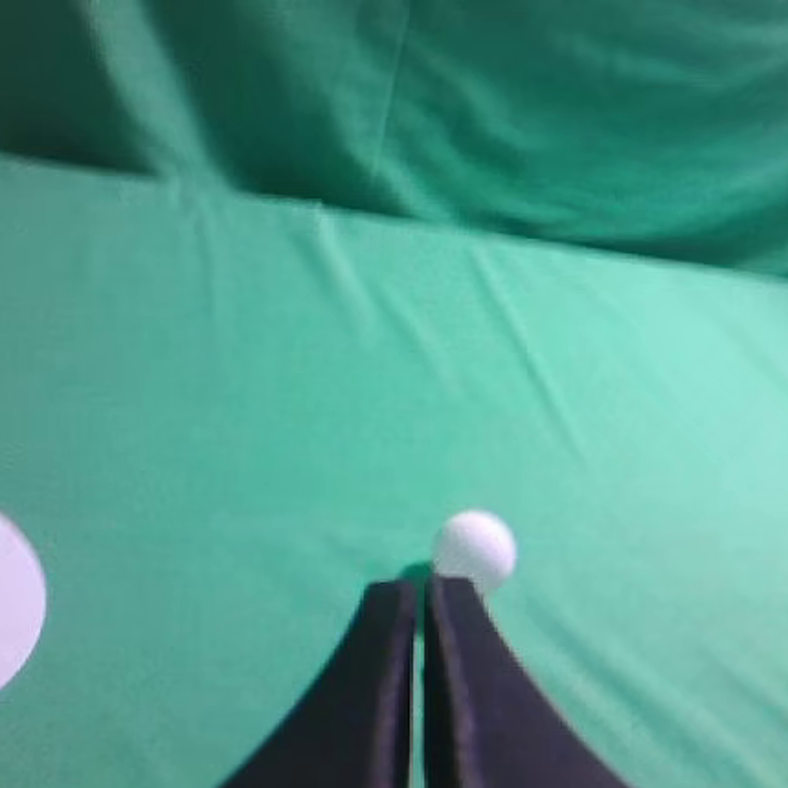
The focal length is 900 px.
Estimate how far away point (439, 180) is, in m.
0.771
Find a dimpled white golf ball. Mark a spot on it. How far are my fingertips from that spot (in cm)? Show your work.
Where the fingertips would meet: pixel (427, 649), depth ≈ 12.0 cm
Dimpled white golf ball: pixel (476, 542), depth ≈ 41.6 cm
Forward = object depth - fingertip depth = 41.6 - 12.0 = 29.6 cm
Right of the fingertips ≈ 2.8 cm
Down from the fingertips ≈ 2.9 cm
Total distance = sqrt(forward^2 + right^2 + down^2) = sqrt(29.6^2 + 2.8^2 + 2.9^2) = 29.9 cm
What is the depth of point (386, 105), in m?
0.718
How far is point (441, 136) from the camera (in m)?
0.745
